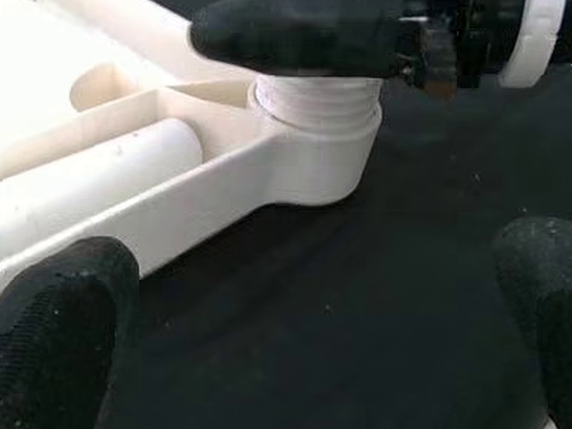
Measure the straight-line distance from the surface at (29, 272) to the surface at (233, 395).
0.12 meters
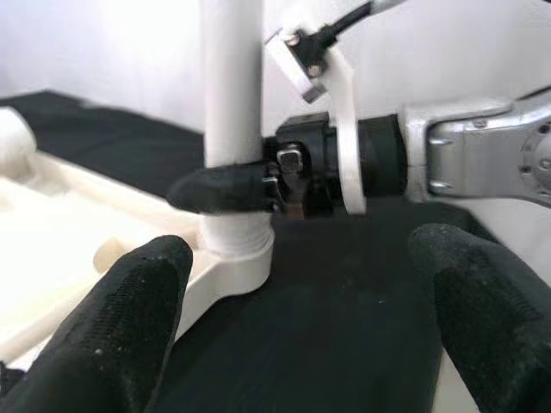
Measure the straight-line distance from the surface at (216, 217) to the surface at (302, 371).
0.11 meters
